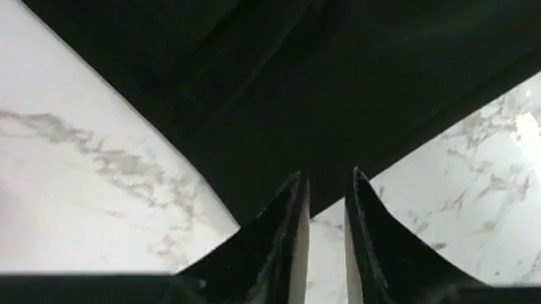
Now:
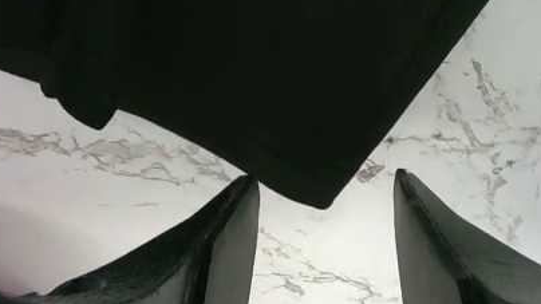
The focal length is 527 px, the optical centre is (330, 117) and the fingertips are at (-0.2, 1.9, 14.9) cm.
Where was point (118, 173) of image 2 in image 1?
[112, 181]
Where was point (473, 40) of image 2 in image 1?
[392, 172]
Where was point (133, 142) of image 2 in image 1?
[144, 161]
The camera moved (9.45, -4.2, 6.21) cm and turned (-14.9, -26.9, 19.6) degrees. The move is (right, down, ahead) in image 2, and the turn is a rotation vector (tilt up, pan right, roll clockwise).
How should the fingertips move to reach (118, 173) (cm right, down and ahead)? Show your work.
Same point in image 1: (112, 181)
Lens distortion: small
Without the rotation = (112, 181) rotated by (14.9, 26.9, -19.6) degrees = (376, 67)
Disparity in x = 376 − 118 = 258 px
Pixels from centre = 376 − 330 = 46 px
Depth = (focal length × move right − pixels from centre × move ahead) ÷ disparity = (527 × 9.45 − 46 × 6.21) ÷ 258 = (4980.15 − 285.66) ÷ 258 = 4694.49 ÷ 258 = 18.2 cm
Right of the camera = (x − centre x) × depth ÷ focal length = (118 − 330) × 18.2 ÷ 527 = -7.3 cm
Down from the camera = (y − centre y) × depth ÷ focal length = (173 − 117) × 18.2 ÷ 527 = 1.9 cm
Offset = (right, down, depth) − fingertips = (-7.3, 1.9, 18.2) − (-0.2, 1.9, 14.9) = (-7.1, 0.0, 3.3) cm
Between the fingers? no
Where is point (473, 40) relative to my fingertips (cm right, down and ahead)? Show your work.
Same point in image 1: (392, 172)
Lens distortion: small
Without the rotation = (392, 172) rotated by (14.9, 26.9, -19.6) degrees = (672, -47)
Disparity in x = 672 − 473 = 199 px
Pixels from centre = 672 − 330 = 342 px
Depth = (focal length × move right − pixels from centre × move ahead) ÷ disparity = (527 × 9.45 − 342 × 6.21) ÷ 199 = (4980.15 − 2123.82) ÷ 199 = 2856.33 ÷ 199 = 14.4 cm
Right of the camera = (x − centre x) × depth ÷ focal length = (473 − 330) × 14.4 ÷ 527 = 3.9 cm
Down from the camera = (y − centre y) × depth ÷ focal length = (40 − 117) × 14.4 ÷ 527 = -2.1 cm
Offset = (right, down, depth) − fingertips = (3.9, -2.1, 14.4) − (-0.2, 1.9, 14.9) = (4.1, -4.0, -0.5) cm
Between the fingers? no
